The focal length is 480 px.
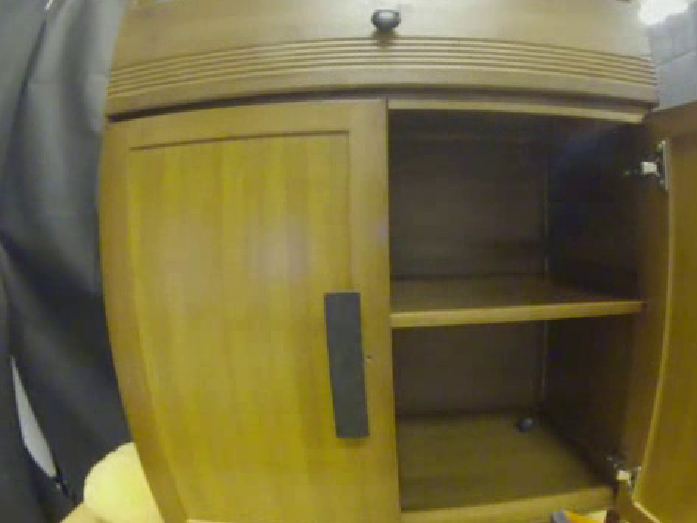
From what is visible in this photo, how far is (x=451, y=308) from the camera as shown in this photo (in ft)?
1.549

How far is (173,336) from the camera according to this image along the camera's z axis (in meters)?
0.454

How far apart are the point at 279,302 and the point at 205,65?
283 mm

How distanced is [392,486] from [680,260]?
0.414 meters

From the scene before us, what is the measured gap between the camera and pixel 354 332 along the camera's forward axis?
409 millimetres

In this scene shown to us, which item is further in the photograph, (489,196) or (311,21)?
(489,196)

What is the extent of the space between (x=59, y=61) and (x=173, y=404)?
1.075 meters

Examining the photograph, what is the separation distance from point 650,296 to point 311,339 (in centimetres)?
36.4

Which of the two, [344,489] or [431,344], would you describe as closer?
[344,489]

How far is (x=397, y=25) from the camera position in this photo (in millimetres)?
409

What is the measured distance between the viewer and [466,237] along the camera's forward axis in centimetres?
79.7

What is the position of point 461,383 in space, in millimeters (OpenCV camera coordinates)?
(210, 262, 840)

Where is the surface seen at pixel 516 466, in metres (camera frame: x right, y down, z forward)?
(0.240, 0.344, 0.602)

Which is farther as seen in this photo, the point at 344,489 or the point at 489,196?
the point at 489,196

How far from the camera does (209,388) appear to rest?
46.0cm

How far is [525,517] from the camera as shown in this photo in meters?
0.492

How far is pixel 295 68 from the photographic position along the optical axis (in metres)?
0.425

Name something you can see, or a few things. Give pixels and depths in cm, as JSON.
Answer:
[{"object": "inner shelf", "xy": [515, 299], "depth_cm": 50.7}, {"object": "tall wooden shoe cabinet", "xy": [379, 50], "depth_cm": 42.0}]
